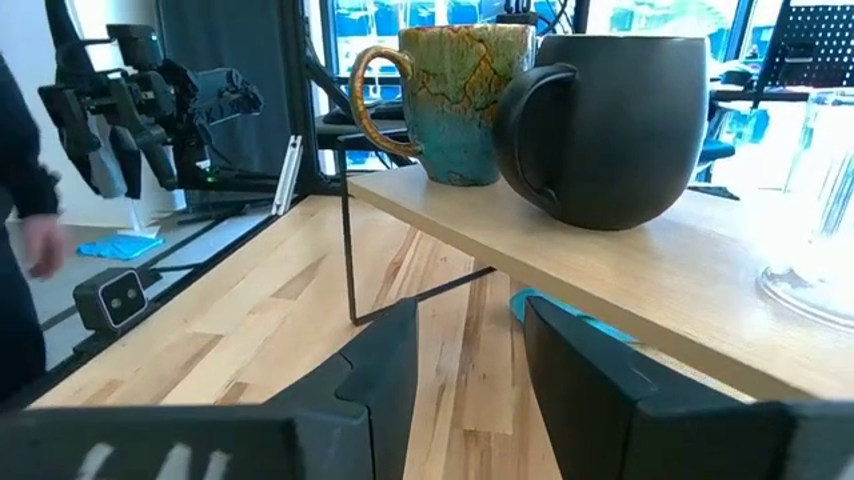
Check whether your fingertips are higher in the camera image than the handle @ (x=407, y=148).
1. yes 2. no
2.
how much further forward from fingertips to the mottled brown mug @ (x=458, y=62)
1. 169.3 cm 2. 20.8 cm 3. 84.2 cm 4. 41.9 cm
2.
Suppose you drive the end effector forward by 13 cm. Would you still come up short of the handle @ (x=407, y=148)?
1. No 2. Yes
2.
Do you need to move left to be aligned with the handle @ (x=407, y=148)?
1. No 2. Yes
2.
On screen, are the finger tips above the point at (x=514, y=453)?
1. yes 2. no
1.
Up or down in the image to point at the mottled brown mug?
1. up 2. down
1.
